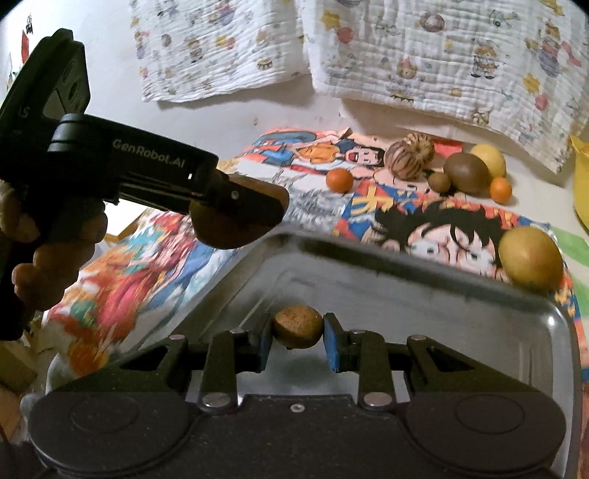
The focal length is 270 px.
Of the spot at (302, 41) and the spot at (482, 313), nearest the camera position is the spot at (482, 313).
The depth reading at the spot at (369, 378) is 6.6 cm.
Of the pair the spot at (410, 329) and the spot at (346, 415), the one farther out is the spot at (410, 329).
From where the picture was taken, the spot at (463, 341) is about 16.5 cm away.
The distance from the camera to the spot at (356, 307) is 20.4 cm.
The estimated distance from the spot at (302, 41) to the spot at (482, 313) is 46.7 cm.
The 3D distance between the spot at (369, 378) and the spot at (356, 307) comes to 14.0 cm.
